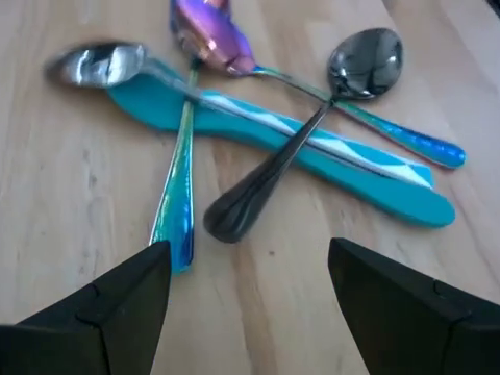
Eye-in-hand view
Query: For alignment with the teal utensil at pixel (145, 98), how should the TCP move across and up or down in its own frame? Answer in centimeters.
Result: 4.5 to the left, 4.1 up
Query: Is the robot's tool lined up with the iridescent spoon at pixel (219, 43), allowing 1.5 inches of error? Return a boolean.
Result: false
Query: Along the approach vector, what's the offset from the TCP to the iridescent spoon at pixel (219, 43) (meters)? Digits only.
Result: 0.091
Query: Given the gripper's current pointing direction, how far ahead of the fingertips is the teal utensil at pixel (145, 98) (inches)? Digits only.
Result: 2.9
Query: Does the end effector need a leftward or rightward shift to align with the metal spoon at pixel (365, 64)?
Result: right
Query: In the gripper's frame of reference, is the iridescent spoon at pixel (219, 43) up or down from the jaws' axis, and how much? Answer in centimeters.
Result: 6.7 up
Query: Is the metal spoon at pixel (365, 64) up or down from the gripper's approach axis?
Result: up
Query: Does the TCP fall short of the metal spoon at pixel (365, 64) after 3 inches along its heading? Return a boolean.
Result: true
